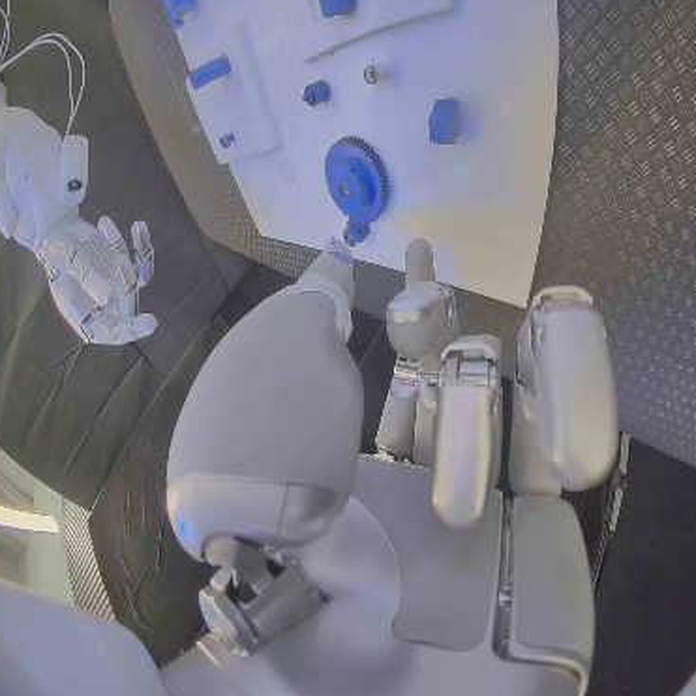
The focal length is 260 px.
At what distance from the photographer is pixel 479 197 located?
0.140m

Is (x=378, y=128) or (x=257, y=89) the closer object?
(x=378, y=128)

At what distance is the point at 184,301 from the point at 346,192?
3.699 feet

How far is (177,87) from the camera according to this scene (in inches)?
10.11

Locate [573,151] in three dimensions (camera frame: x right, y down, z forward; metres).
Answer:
(0.118, -0.080, 0.085)

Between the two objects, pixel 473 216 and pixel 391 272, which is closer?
pixel 473 216

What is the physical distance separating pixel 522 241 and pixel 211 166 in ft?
1.461

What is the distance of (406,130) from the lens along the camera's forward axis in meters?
0.141

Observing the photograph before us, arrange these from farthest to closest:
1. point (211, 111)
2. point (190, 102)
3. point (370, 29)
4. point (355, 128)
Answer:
point (190, 102), point (211, 111), point (355, 128), point (370, 29)

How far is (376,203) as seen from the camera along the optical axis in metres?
0.189

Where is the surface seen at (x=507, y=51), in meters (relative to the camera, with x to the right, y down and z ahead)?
(0.075, -0.112, 0.073)

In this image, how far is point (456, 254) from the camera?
0.598 feet

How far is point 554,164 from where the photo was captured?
9.7 centimetres

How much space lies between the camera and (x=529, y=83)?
0.076 meters

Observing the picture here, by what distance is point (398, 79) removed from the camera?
0.388 feet

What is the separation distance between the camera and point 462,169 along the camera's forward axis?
13.4cm

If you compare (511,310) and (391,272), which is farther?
(391,272)

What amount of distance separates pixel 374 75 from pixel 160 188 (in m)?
1.103

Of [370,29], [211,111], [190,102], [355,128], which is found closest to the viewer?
[370,29]

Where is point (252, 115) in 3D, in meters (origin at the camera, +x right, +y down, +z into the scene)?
(-0.097, -0.177, 0.199)

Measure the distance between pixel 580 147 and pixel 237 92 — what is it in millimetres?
279

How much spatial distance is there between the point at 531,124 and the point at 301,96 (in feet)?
0.566

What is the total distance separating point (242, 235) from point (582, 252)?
1.629 ft
